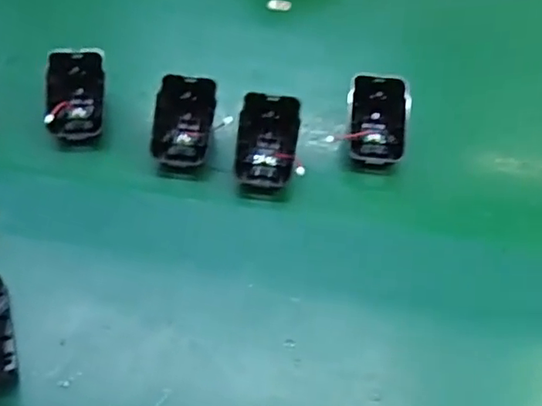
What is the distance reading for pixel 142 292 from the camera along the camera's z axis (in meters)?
0.366

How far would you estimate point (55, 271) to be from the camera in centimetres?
36.8

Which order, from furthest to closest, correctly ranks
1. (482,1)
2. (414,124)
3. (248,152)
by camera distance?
1. (414,124)
2. (482,1)
3. (248,152)

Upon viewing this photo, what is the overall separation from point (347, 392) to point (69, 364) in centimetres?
16.1

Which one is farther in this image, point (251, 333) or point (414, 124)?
point (414, 124)

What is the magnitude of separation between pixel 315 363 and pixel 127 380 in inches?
4.27

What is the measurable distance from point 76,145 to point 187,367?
0.196 metres

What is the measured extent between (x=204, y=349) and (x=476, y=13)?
81.9 cm

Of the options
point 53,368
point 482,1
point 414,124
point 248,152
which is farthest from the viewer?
point 414,124

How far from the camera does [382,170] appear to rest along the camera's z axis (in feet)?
1.426

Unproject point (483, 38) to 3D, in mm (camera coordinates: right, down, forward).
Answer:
(354, -273, 966)

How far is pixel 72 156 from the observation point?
44.0 cm

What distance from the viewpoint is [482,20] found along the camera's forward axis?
3.128ft

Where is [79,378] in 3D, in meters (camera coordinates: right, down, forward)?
(-0.109, 0.100, 0.331)

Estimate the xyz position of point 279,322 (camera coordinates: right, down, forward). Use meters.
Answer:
(0.005, 0.073, 0.357)

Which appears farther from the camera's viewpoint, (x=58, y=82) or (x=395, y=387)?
(x=58, y=82)

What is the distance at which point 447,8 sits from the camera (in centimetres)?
96.3

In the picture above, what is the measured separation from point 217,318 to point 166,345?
0.035m

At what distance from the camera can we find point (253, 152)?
428 mm

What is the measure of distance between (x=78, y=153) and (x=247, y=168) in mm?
130

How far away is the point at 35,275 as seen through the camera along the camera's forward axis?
364 mm

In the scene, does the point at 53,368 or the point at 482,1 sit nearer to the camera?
the point at 53,368

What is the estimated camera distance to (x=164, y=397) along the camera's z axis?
0.324m
